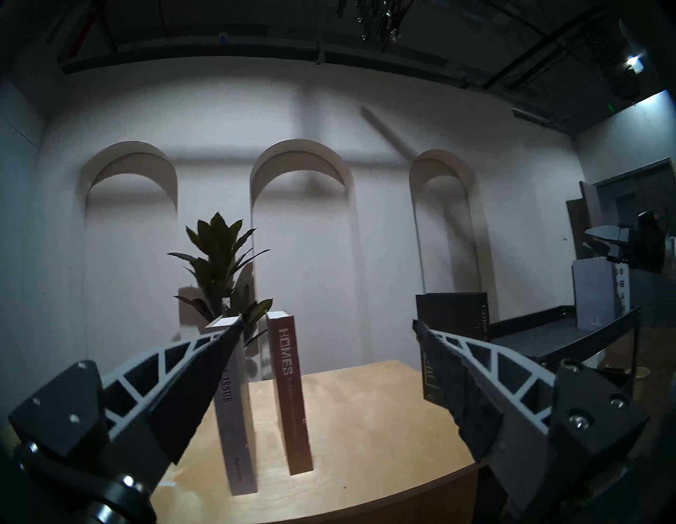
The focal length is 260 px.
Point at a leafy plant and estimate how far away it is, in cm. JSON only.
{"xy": [214, 239], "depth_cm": 139.5}
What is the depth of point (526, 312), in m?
2.265
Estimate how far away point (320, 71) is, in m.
2.053
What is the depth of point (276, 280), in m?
1.950
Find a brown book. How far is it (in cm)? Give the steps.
Position in the image: (285, 363)
Edge pixels: (275, 394), (302, 390)
Span in the image = √((302 - 275)² + (394 - 390)²) = 27 px
True span ≈ 4.4 cm
Depth = focal length × true span / span in the image = 260 × 4.4 / 27 = 42.4 cm
